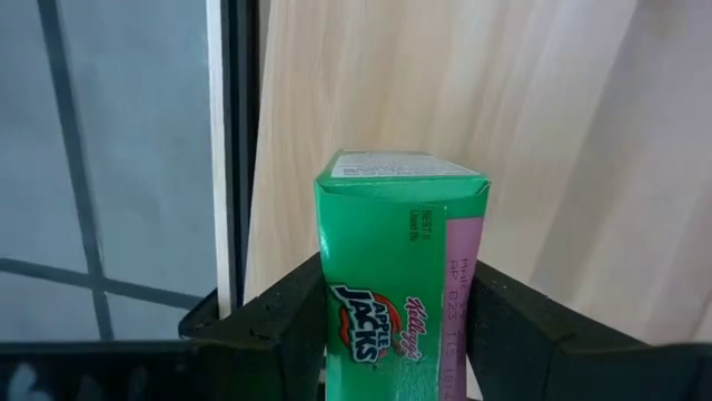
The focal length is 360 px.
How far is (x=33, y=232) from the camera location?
1.415 m

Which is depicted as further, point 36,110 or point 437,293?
point 36,110

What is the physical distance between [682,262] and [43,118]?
1.712 m

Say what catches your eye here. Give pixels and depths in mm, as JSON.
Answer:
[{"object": "shelf panel", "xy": [534, 133], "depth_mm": 207}, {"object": "green cereal box", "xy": [403, 241], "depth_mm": 79}]

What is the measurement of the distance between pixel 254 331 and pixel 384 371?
41 millimetres

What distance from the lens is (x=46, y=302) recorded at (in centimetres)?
151.1

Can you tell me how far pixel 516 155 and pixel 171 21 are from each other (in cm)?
119.3

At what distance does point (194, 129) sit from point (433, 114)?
3.657 feet

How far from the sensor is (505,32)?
0.637 feet

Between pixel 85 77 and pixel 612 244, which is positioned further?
pixel 85 77

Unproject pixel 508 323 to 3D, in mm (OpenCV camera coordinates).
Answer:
(30, 24, 72)

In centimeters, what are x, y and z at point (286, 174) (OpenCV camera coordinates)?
(-4.9, -2.0, 24.1)

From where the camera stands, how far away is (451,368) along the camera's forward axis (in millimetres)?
88

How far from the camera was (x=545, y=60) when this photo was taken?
0.640 feet

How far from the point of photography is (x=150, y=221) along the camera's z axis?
1292mm

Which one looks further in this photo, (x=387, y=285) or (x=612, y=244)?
(x=612, y=244)

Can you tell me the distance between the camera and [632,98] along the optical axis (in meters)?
0.230

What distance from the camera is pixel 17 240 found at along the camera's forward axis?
144.2 centimetres
